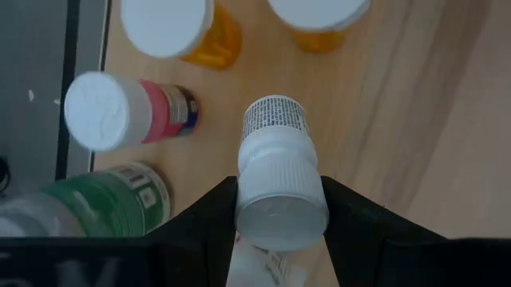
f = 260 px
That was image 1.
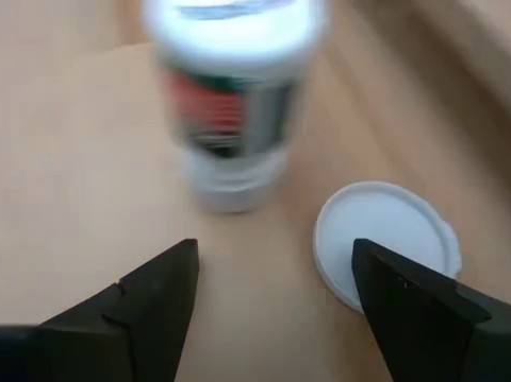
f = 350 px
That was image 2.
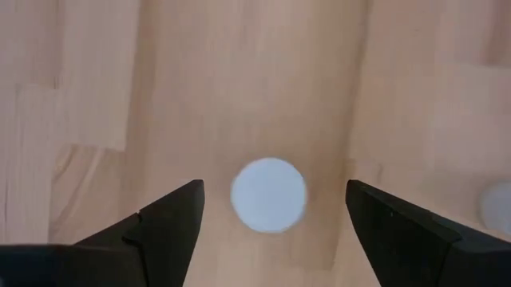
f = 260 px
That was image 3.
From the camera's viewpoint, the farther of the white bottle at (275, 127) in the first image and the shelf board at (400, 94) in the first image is the shelf board.
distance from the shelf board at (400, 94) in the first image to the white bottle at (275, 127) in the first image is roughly 142 millimeters
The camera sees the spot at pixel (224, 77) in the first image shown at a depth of 184 millimeters.
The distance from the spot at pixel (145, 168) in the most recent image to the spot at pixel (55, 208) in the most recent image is 65 millimeters.
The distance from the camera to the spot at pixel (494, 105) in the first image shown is 186 millimeters.
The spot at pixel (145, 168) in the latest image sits 158 millimeters from the camera.
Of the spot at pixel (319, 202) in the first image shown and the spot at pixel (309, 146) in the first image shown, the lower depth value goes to the spot at pixel (319, 202) in the first image shown.
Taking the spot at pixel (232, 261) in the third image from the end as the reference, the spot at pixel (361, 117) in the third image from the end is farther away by 80 millimeters.
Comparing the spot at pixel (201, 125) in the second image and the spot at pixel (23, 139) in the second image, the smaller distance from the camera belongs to the spot at pixel (201, 125) in the second image.
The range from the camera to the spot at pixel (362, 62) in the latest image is 148 millimeters.
